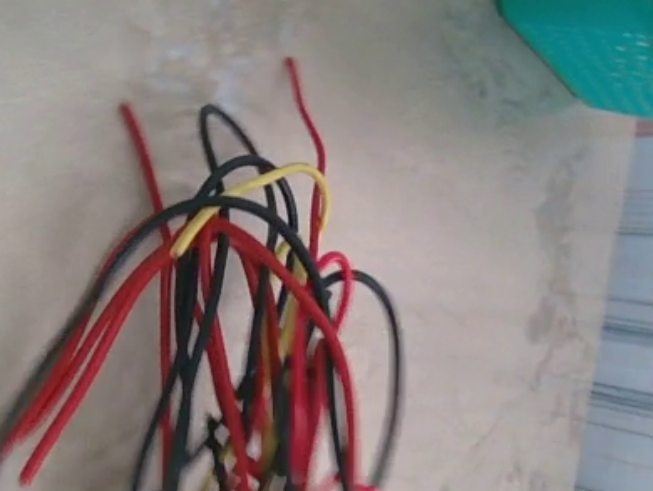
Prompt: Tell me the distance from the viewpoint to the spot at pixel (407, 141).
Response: Around 34.2 cm.

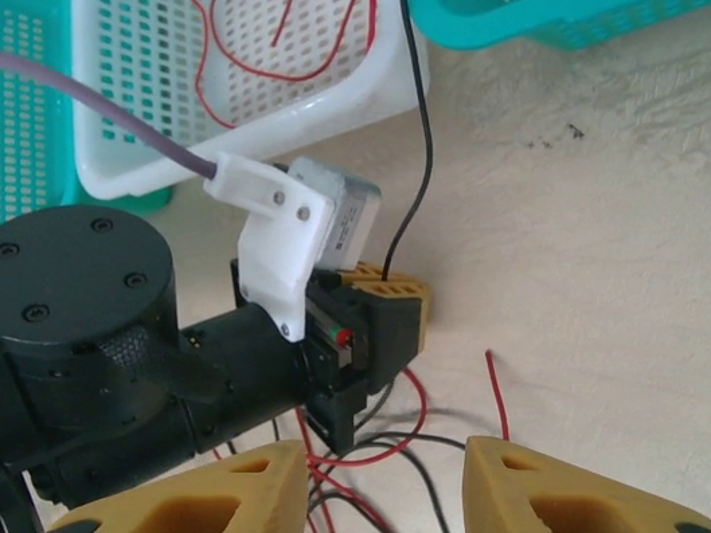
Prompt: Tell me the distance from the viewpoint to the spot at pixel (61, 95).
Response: Around 60.2 cm.

